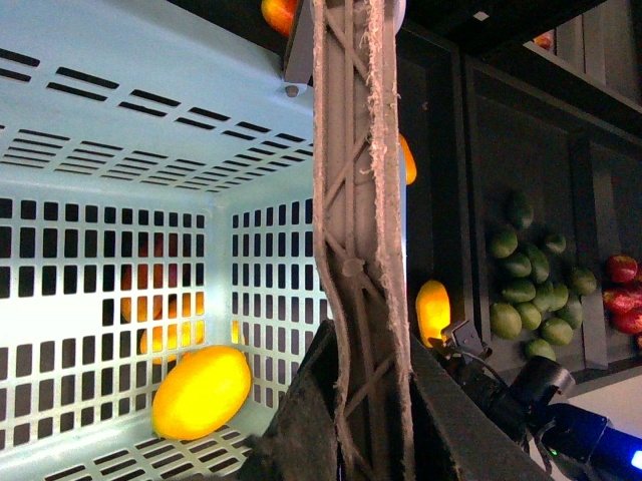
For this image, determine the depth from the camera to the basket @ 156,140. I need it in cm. 24.1cm
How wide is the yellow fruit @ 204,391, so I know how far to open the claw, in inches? 2.5in
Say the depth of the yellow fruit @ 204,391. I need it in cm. 32.8cm
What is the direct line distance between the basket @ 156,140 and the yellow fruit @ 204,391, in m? 0.203m
